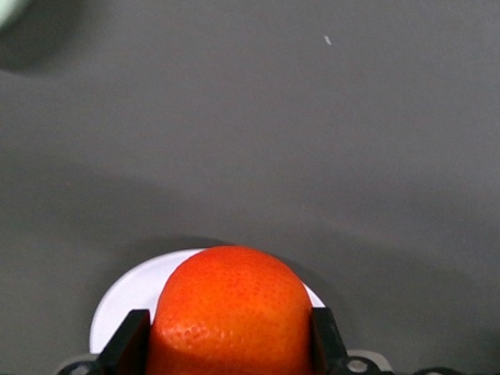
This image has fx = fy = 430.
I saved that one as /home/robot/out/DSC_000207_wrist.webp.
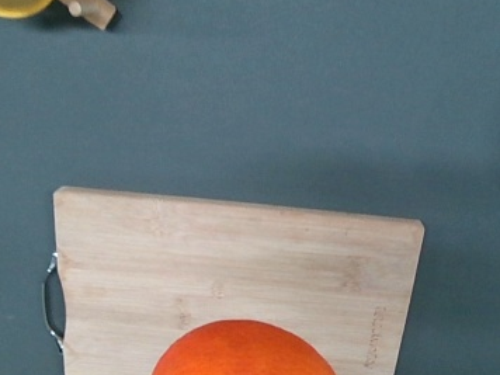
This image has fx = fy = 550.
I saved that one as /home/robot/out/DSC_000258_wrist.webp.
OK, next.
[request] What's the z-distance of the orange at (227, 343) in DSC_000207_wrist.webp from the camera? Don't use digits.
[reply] thirteen centimetres
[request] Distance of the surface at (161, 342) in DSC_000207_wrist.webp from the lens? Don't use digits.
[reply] fourteen centimetres
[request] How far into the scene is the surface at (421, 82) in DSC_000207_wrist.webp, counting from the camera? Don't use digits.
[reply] thirty-two centimetres
